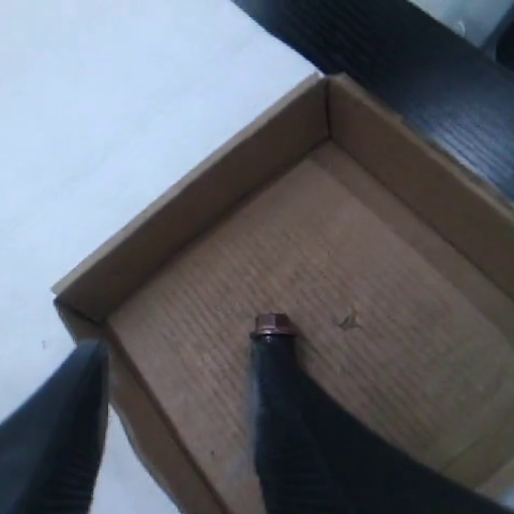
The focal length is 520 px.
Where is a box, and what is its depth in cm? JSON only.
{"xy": [192, 213], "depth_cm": 24.8}
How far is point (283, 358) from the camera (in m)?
0.107
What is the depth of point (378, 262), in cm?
23.8
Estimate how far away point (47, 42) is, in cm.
34.3
